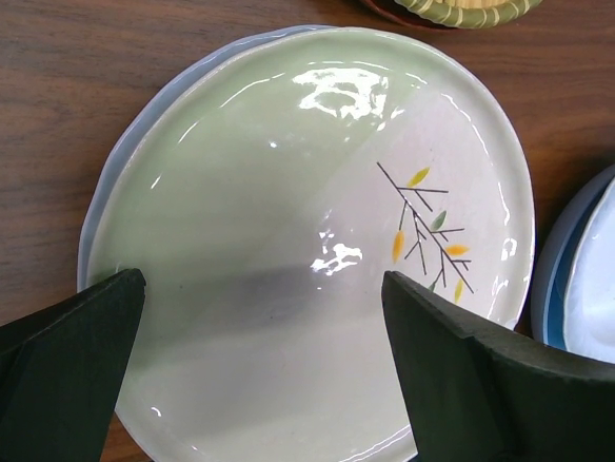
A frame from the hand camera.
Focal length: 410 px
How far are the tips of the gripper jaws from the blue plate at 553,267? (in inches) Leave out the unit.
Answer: 8.7
